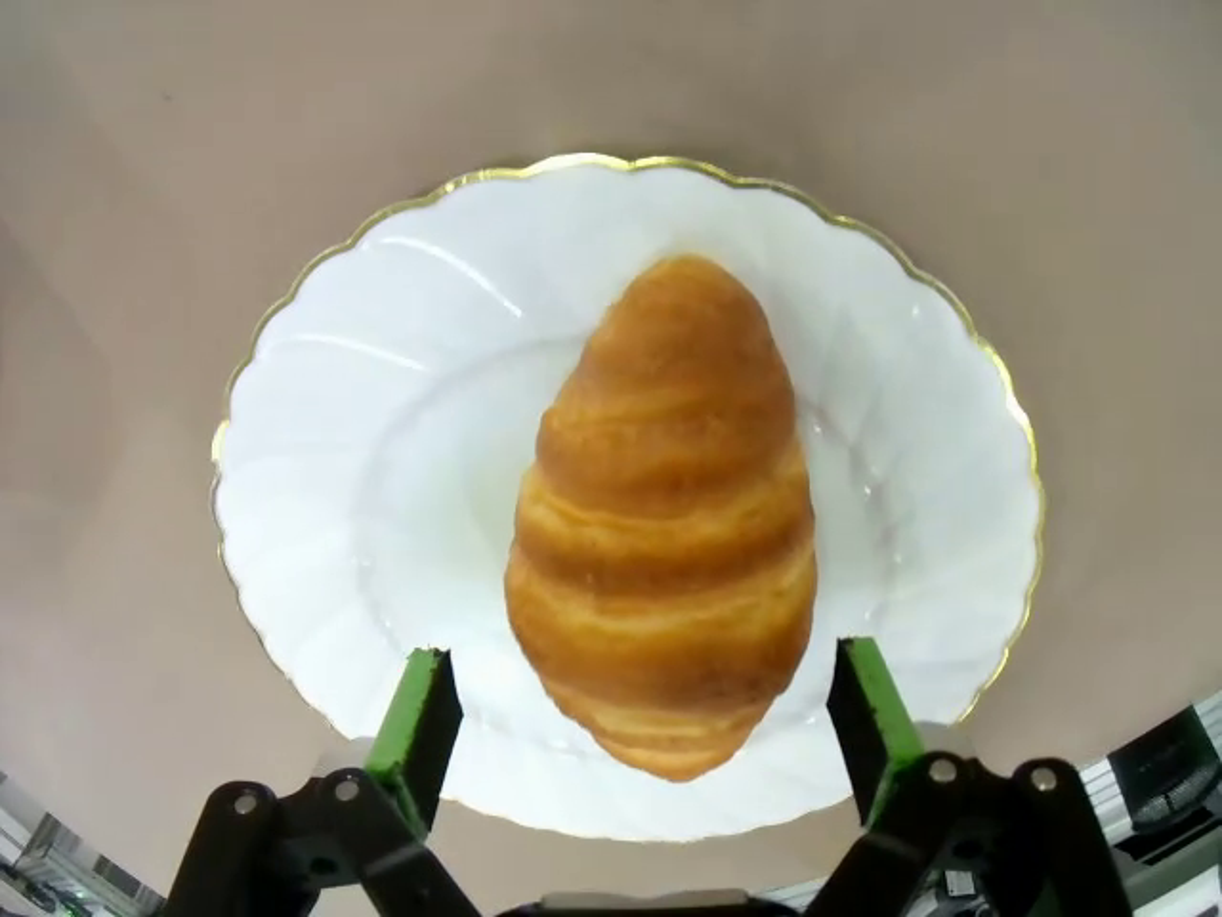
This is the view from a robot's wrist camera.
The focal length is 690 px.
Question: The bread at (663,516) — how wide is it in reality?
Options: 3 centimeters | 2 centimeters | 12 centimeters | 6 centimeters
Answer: 6 centimeters

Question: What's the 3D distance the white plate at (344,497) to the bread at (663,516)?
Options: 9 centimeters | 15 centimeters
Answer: 9 centimeters

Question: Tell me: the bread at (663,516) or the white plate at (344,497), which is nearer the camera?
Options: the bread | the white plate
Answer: the bread

